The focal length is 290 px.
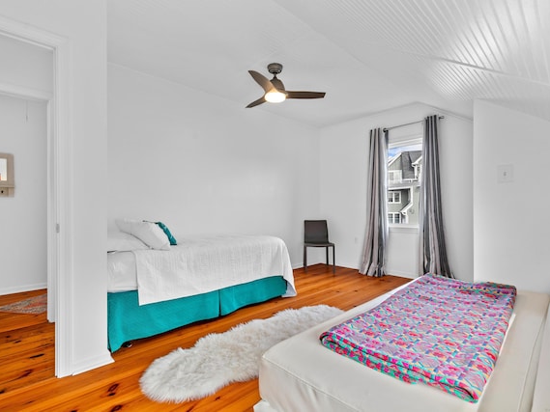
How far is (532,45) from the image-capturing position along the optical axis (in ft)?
4.21

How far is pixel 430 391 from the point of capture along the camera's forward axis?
96 cm

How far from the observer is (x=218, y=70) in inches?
133

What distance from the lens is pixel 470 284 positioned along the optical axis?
2.10m

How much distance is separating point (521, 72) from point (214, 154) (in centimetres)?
333

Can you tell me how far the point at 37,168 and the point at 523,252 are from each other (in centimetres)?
544

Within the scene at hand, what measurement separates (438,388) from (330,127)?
5044 millimetres

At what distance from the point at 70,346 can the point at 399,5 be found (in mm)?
2785

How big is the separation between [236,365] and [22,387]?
4.19ft

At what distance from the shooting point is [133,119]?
3.36 metres

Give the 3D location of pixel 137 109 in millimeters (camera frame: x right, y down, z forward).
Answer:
(-1614, -1136, 3387)

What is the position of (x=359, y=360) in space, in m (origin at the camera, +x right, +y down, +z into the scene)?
(0.33, 0.61, 1.15)

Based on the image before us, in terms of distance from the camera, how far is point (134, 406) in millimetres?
1573

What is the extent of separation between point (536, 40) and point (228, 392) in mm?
2272

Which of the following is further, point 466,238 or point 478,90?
point 466,238

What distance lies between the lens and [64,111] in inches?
72.9

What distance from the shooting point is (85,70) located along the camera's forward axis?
76.7 inches

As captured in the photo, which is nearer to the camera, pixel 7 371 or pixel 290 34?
pixel 7 371

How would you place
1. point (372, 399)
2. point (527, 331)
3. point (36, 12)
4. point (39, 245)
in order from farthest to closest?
point (39, 245) > point (36, 12) > point (527, 331) > point (372, 399)

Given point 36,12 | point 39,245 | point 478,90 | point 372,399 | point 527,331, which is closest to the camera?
point 372,399

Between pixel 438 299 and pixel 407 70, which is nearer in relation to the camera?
pixel 438 299

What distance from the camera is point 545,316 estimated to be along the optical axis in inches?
62.2

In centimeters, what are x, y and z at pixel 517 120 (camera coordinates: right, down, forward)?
(201, -72, 246)
